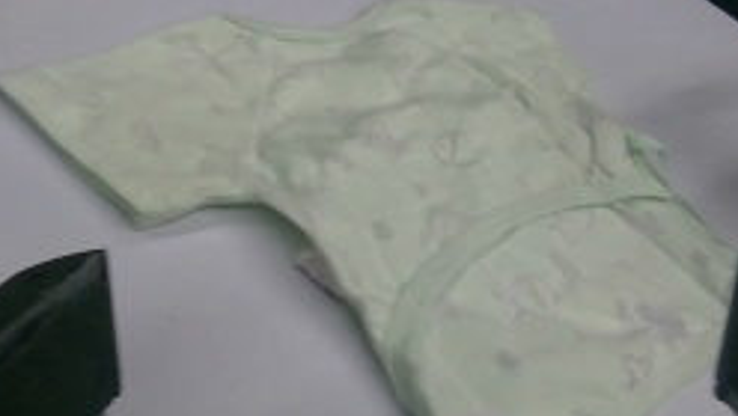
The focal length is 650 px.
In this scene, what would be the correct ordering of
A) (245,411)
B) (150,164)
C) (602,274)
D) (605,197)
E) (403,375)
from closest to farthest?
(245,411) < (403,375) < (150,164) < (602,274) < (605,197)

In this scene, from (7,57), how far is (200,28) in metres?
0.09

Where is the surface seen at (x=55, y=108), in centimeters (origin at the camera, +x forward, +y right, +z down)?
(25.3, -12.3, -3.9)

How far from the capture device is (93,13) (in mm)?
302

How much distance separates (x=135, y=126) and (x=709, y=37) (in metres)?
0.46

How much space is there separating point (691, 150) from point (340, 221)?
9.75 inches

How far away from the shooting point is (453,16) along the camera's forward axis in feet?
1.35

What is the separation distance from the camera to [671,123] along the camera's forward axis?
1.318 ft

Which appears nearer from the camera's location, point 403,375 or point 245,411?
point 245,411

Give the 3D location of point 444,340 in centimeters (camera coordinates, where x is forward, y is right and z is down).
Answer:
(23.3, 2.7, 4.8)

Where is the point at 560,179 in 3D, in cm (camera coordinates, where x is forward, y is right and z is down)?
(32.5, 9.6, -1.4)

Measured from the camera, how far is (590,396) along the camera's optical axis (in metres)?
0.23

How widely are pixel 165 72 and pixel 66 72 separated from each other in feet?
0.13

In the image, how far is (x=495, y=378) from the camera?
226 millimetres

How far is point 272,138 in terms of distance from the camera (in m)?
0.28

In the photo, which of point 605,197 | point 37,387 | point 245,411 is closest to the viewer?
point 37,387

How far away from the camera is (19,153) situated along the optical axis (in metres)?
0.23

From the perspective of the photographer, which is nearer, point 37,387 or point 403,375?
point 37,387

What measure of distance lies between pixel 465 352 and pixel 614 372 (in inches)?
2.33

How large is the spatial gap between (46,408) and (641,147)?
0.34 meters

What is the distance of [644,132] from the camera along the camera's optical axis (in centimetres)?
38.3

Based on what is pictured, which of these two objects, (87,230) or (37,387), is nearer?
(37,387)

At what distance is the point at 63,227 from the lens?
218 millimetres
